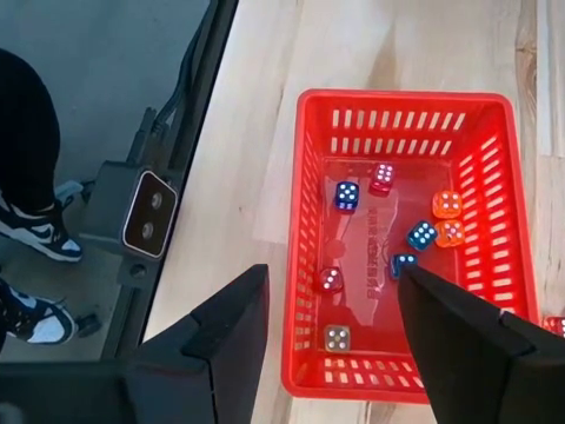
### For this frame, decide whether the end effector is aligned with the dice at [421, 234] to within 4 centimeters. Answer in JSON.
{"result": false}

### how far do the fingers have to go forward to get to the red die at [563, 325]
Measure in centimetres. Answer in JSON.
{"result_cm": 7.9}

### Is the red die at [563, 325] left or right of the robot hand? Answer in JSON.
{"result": "right"}

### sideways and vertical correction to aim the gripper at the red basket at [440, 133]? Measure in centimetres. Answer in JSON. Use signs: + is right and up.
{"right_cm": 7.2, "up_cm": 1.9}

